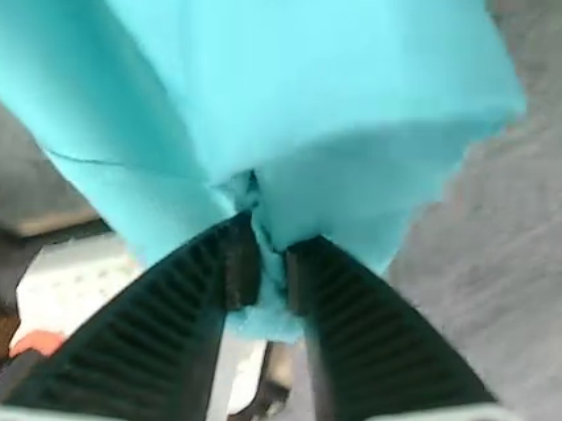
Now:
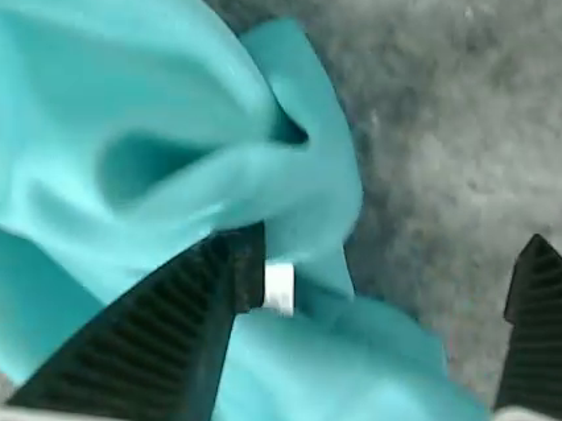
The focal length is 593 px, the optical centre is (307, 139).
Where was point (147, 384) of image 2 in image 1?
on the gripper
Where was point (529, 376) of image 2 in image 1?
on the gripper
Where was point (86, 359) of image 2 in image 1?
on the gripper
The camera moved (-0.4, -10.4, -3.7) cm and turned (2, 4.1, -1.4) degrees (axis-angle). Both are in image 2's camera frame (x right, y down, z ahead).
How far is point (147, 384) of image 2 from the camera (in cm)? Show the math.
Same point in image 1: it moves with the camera, so can't triangulate
Depth by eye ≈ 8.5 cm
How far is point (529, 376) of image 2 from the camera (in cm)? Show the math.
Same point in image 1: it moves with the camera, so can't triangulate
Depth by eye ≈ 8.6 cm
